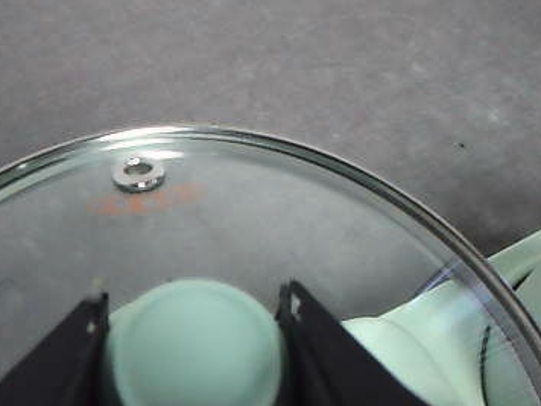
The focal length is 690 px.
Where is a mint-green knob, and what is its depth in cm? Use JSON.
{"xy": [195, 352], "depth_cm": 10.5}
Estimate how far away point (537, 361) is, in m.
0.15
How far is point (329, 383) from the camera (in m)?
0.09
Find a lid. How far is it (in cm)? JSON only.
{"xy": [128, 212], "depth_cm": 16.5}
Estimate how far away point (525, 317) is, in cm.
15.2
